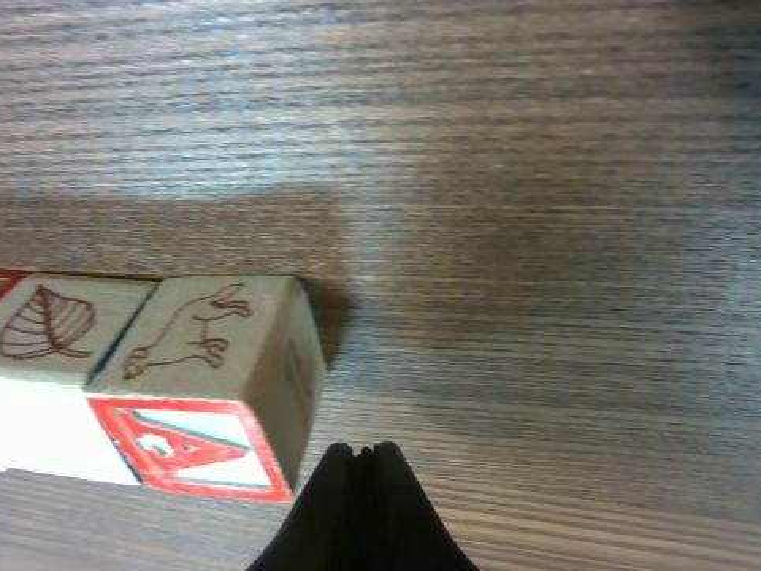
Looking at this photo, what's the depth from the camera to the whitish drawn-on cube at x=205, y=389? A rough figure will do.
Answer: 3 inches.
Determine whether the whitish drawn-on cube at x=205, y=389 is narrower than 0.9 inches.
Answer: No.
